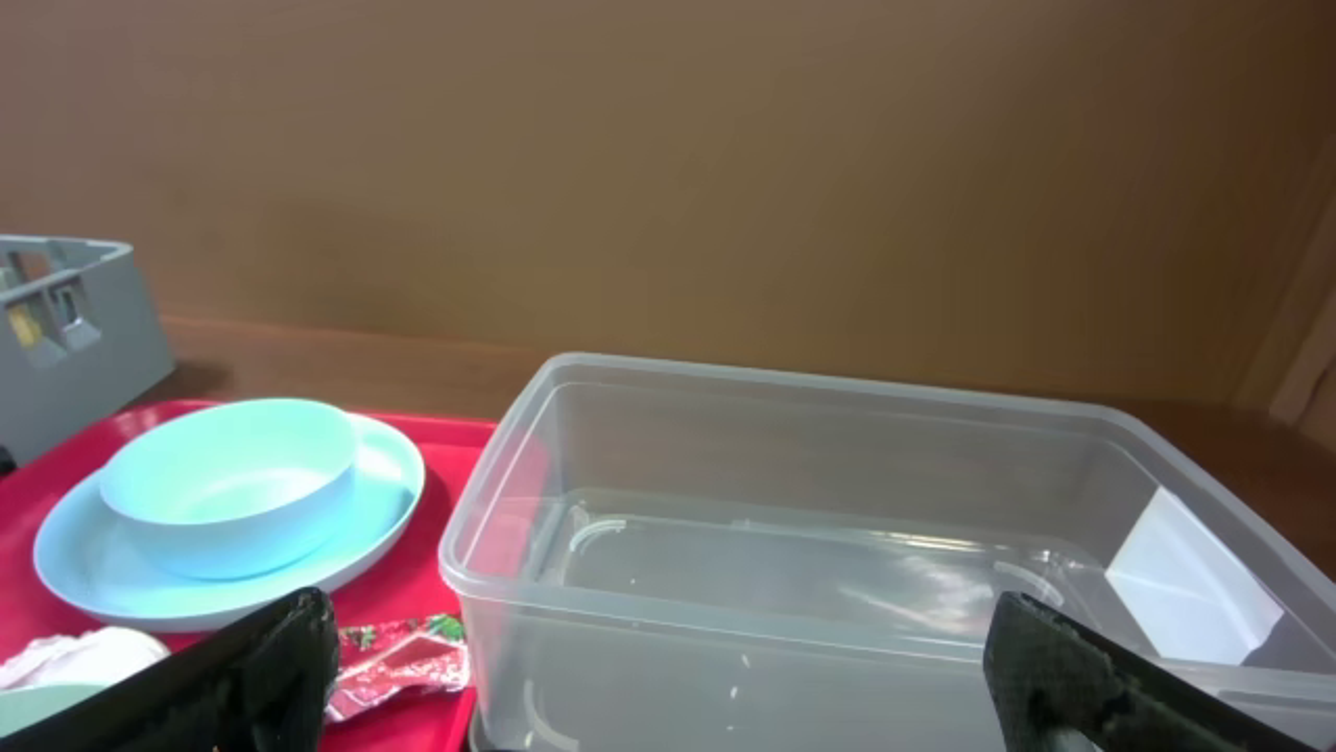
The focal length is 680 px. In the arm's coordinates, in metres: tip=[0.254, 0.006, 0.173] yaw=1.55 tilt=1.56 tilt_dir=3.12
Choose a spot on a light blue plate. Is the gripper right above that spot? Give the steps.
Light blue plate: at (99, 575)
Going straight down, the gripper lands: below the image
Offset right in the image ≈ -0.262 m
Offset up in the image ≈ 0.180 m
Image right, in the arm's axes = (cos(yaw), sin(yaw)) = (cos(1.55), sin(1.55)) = (0.021, 1.000)
Image up, in the arm's axes = (-sin(yaw), cos(yaw)) = (-1.000, 0.021)
Move = offset right · image right + offset up · image up = -0.262 · (0.021, 1.000) + 0.180 · (-1.000, 0.021) = (-0.186, -0.258) m
New position = tip + move = (0.254, 0.006) + (-0.186, -0.258) = (0.068, -0.252) m
Length of the move = √((-0.186)² + (-0.258)²) = 0.318 m
Lined up (within 0.02 m)? 0.318 ≥ 0.02, so no
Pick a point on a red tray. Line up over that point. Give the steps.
Red tray: at (401, 592)
Going straight down, the gripper lands: below the image
Offset right in the image ≈ -0.117 m
Offset up in the image ≈ 0.187 m
Image right, in the arm's axes = (cos(yaw), sin(yaw)) = (cos(1.55), sin(1.55)) = (0.021, 1.000)
Image up, in the arm's axes = (-sin(yaw), cos(yaw)) = (-1.000, 0.021)
Move = offset right · image right + offset up · image up = -0.117 · (0.021, 1.000) + 0.187 · (-1.000, 0.021) = (-0.189, -0.113) m
New position = tip + move = (0.254, 0.006) + (-0.189, -0.113) = (0.065, -0.107) m
Length of the move = √((-0.189)² + (-0.113)²) = 0.220 m
Lined up before moving (within 0.02 m)? 0.220 ≥ 0.02, so no
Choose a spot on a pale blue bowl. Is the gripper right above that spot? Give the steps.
Pale blue bowl: at (224, 489)
Going straight down, the gripper lands: below the image
Offset right in the image ≈ -0.247 m
Offset up in the image ≈ 0.257 m
Image right, in the arm's axes = (cos(yaw), sin(yaw)) = (cos(1.55), sin(1.55)) = (0.021, 1.000)
Image up, in the arm's axes = (-sin(yaw), cos(yaw)) = (-1.000, 0.021)
Move = offset right · image right + offset up · image up = -0.247 · (0.021, 1.000) + 0.257 · (-1.000, 0.021) = (-0.262, -0.242) m
New position = tip + move = (0.254, 0.006) + (-0.262, -0.242) = (-0.008, -0.236) m
Length of the move = √((-0.262)² + (-0.242)²) = 0.357 m
Lined up (within 0.02 m)? 0.357 ≥ 0.02, so no
